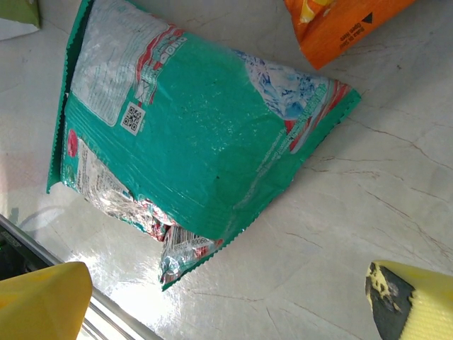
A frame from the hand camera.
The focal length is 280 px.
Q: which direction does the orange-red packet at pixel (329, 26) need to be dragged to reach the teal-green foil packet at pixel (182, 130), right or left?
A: left
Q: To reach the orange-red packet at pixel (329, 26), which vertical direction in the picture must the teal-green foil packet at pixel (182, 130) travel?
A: up
